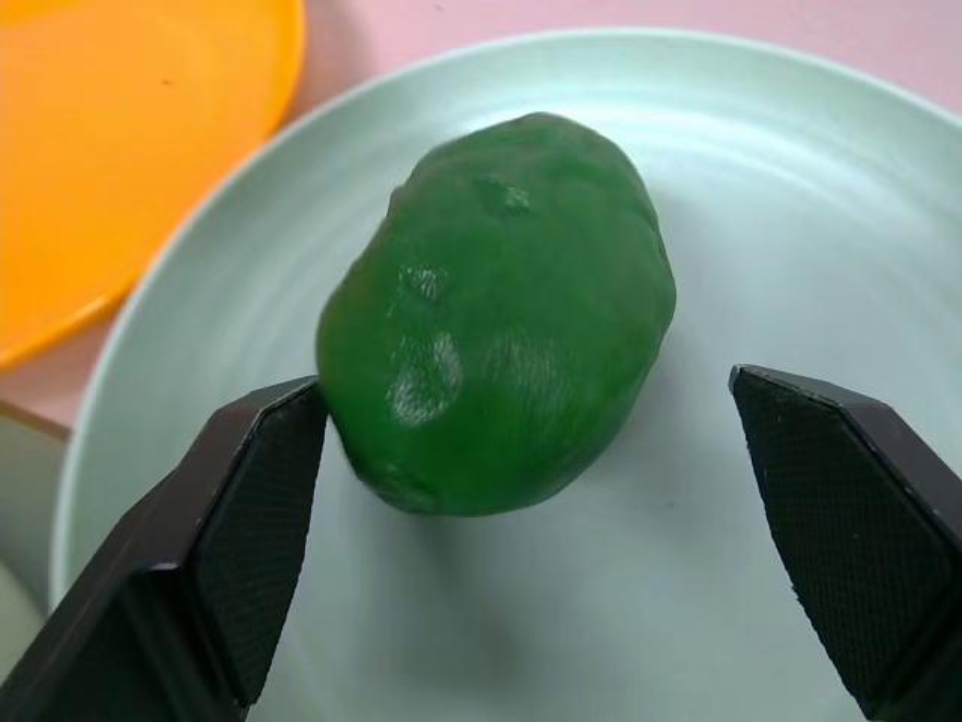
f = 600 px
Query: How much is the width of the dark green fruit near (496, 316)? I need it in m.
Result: 0.047
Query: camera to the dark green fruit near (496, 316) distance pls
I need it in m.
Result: 0.079
